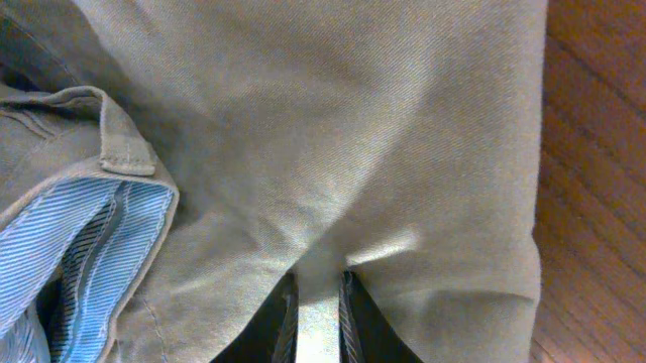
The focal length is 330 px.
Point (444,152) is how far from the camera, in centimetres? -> 7.6 cm.
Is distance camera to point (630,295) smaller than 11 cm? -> Yep.
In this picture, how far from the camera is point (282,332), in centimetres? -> 6.3 cm.
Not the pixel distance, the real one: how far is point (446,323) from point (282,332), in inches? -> 2.1 in.
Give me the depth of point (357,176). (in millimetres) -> 84 mm.
